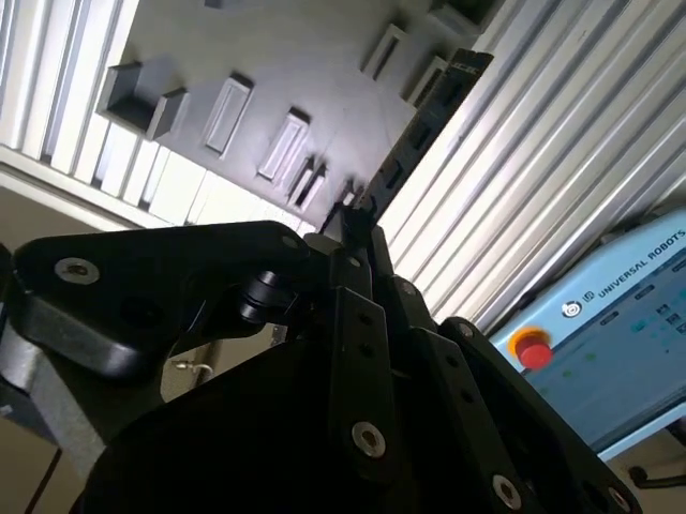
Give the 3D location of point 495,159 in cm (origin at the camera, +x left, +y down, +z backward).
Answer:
(-12.3, -7.8, -33.8)

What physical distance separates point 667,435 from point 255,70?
2.134 metres

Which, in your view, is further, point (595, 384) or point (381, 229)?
point (595, 384)

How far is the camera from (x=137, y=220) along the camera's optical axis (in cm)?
36.0

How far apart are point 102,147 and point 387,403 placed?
341mm

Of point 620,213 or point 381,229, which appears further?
point 620,213

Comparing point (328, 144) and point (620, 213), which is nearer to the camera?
point (328, 144)

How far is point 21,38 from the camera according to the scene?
29.3 cm

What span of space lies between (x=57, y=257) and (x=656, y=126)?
402 mm

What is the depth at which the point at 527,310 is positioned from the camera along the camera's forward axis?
377 mm

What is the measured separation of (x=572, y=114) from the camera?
322 millimetres

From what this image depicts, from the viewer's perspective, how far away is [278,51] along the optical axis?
0.959 feet

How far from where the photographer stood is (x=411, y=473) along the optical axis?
0.066 meters

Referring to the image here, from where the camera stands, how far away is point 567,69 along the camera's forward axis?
1.006 ft

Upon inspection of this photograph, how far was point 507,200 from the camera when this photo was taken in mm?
355

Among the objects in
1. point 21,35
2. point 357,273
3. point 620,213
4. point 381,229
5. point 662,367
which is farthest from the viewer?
point 662,367

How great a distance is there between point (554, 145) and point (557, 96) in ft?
0.120

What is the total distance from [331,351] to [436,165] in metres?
0.288

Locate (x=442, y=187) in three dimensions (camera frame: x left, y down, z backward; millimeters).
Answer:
(-83, -56, -350)

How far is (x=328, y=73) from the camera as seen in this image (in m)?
0.300

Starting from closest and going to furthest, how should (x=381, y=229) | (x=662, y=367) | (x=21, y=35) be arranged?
(x=381, y=229) < (x=21, y=35) < (x=662, y=367)

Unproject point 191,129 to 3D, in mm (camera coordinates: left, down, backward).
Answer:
(113, -95, -316)

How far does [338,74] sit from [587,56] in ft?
0.593
